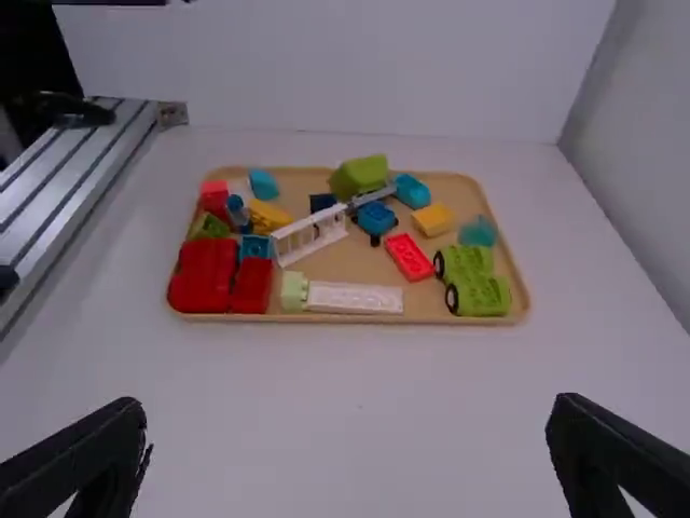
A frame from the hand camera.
Q1. what depth is the yellow brick at column 433, row 219 at
Use mm. No need to be exact. Spell it out.
A1. five hundred fifteen millimetres

Q2. In terms of depth, which comes first from the camera: pixel column 33, row 453 or pixel column 157, row 313?
A2. pixel column 33, row 453

Q3. Please compute the straight-line distance between pixel column 33, row 453 and the yellow brick at column 433, row 219. Use mm. No need to be exact. Spell it out.
A3. four hundred eighty-two millimetres

Q4. What's the camera's distance to pixel column 657, row 405? Use mm. No need to be exact. Spell it out.
A4. three hundred seventy-eight millimetres

Q5. Give me the range from the camera to pixel column 654, row 144. Use mm. No need to be exact. Spell it out.
A5. five hundred thirty-one millimetres

Q6. How far does the camera sit from pixel column 69, row 397? Use mm. No need to be exact. Spell it out.
A6. three hundred fifty millimetres

Q7. How far does pixel column 657, row 405 sit from pixel column 335, row 251? Use mm. No need to be exact. Spell it out.
A7. three hundred forty-five millimetres

Q8. Need depth of pixel column 335, row 251 from the camera. Use mm. No need to be exact. Spell it out.
A8. four hundred ninety-two millimetres

